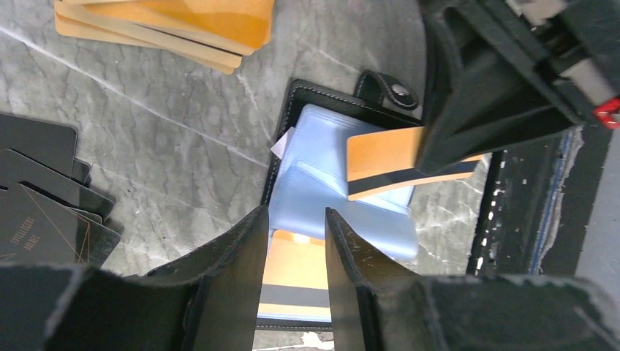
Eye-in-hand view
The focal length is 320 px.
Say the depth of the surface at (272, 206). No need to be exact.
Estimated at 19 cm.

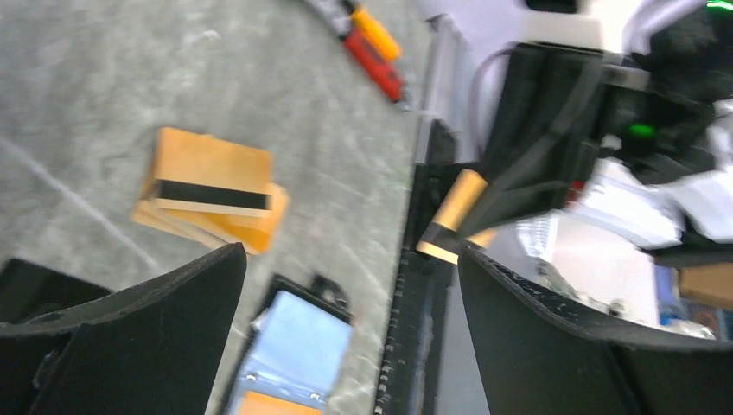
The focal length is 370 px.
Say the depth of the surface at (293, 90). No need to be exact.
Estimated at 35 cm.

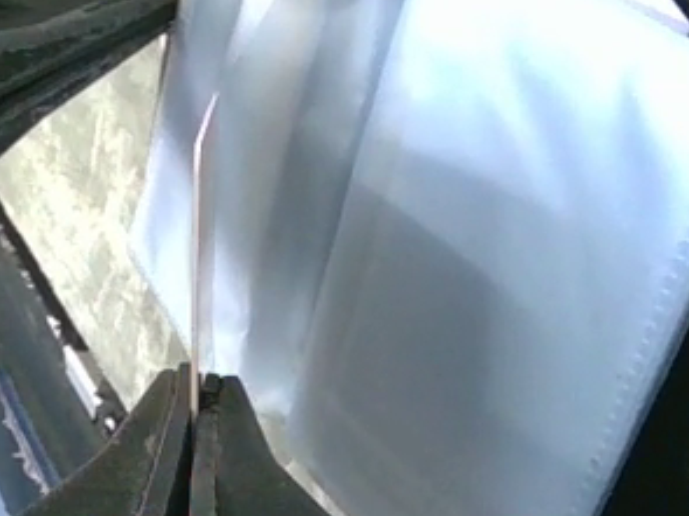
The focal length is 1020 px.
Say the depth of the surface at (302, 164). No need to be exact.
Estimated at 15 cm.

